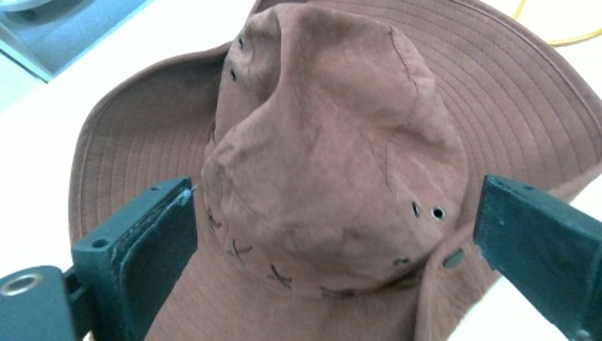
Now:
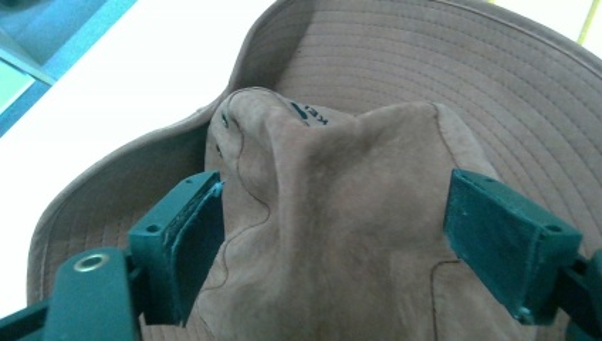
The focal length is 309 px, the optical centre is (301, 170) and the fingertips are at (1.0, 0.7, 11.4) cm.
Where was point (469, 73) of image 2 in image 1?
[427, 38]
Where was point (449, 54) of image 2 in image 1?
[412, 24]
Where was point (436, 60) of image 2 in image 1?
[401, 27]
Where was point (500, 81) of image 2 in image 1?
[449, 42]
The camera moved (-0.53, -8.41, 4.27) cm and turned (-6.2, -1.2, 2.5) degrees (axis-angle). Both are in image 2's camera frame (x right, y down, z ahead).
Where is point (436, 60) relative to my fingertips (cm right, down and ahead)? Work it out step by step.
In image 1: (401, 27)
Lens distortion: small
With the camera's turn undone = (401, 27) rotated by (6.2, 1.2, -2.5) degrees = (407, -22)
Disparity in y = -22 − 60 = -82 px
Pixels from centre = -22 − 170 = -192 px
Depth = (focal length × move down − pixels from centre × move ahead) / disparity = (309 × (-8.41) − (-192) × 4.27) / (-82) = (-2598.69 − (-819.84)) / (-82) = -1778.85 / (-82) = 21.7 cm
Right of the camera = (x − centre x) × depth / focal length = (436 − 301) × 21.7 / 309 = 9.5 cm
Down from the camera = (y − centre y) × depth / focal length = (60 − 170) × 21.7 / 309 = -7.7 cm
From the fingertips = (right, down, depth) − fingertips = (9.5, -7.7, 21.7) − (1.0, 0.7, 11.4) = (8.5, -8.4, 10.3) cm
Would the fingertips close on that exact spot? no
